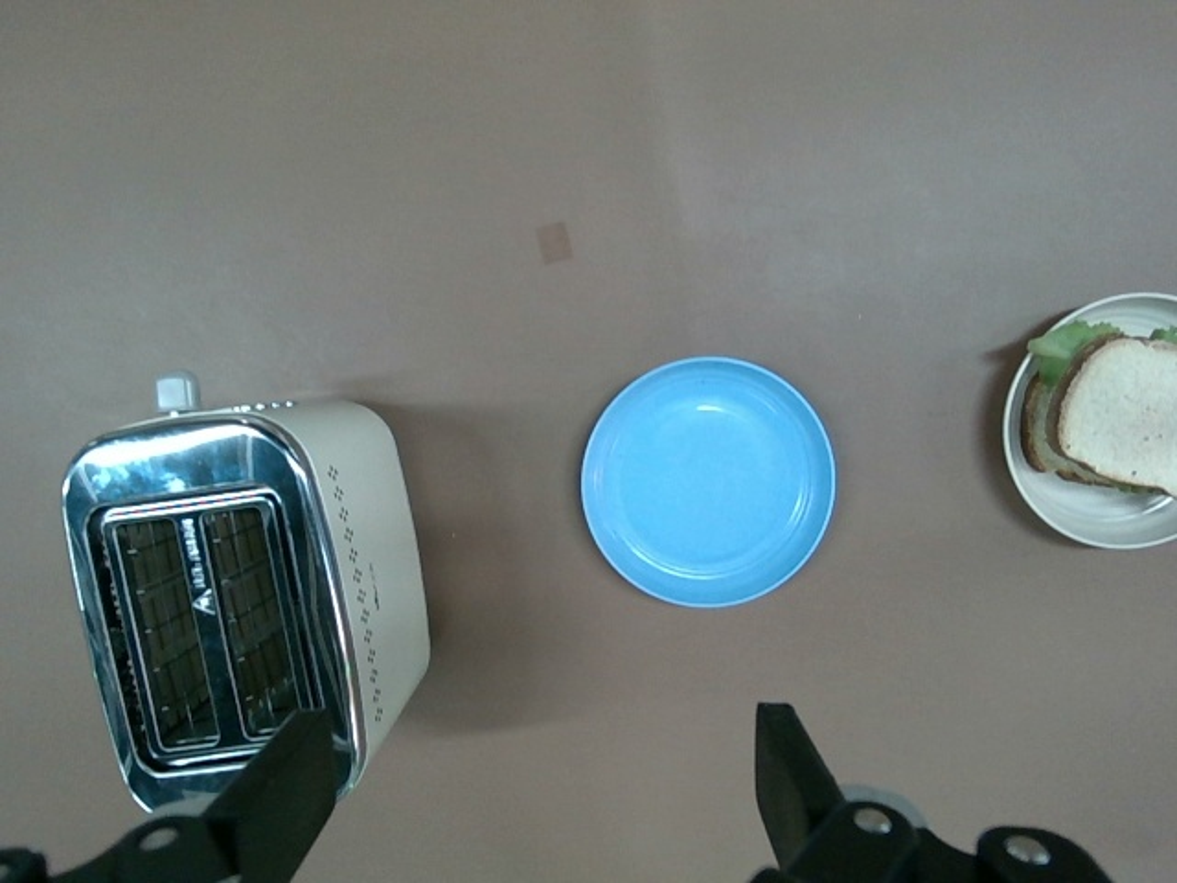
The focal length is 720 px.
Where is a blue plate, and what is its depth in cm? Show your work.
Position in the image: (708, 458)
Edges: (582, 481), (834, 481)
Size in the image = 834 − 582 = 252 px
True size ≈ 19.9 cm
Depth = focal length × true size ÷ size in the image = 720 × 19.9 ÷ 252 = 56.9 cm
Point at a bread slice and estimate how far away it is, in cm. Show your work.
Position in the image: (1113, 405)
Edges: (1111, 339), (1111, 481)
Size in the image = 481 − 339 = 142 px
True size ≈ 10.6 cm
Depth = focal length × true size ÷ size in the image = 720 × 10.6 ÷ 142 = 53.7 cm
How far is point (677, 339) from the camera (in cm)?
57.2
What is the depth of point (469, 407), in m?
0.582
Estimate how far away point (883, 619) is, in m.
0.593
